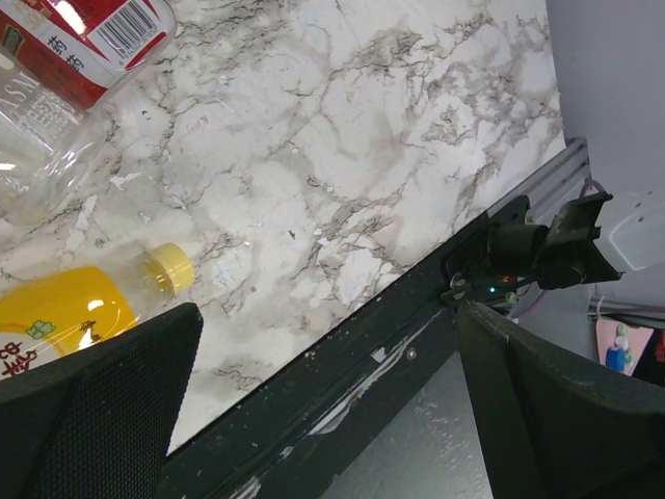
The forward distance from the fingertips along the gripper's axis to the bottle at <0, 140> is 7 centimetres.
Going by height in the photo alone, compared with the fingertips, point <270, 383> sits lower.
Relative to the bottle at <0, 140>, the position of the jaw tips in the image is lower.
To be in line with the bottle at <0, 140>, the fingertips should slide 13 centimetres to the left.
